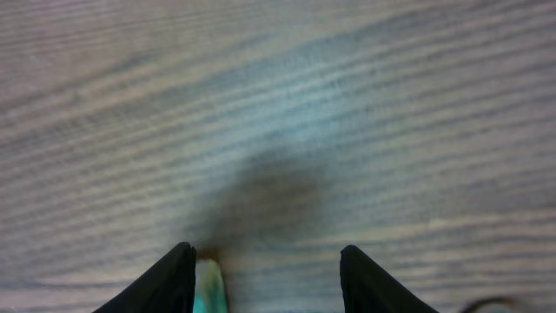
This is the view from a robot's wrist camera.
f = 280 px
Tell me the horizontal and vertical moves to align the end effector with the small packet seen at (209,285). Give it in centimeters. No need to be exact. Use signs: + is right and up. (-3, -5)
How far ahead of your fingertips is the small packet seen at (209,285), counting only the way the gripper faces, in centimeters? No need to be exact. 3
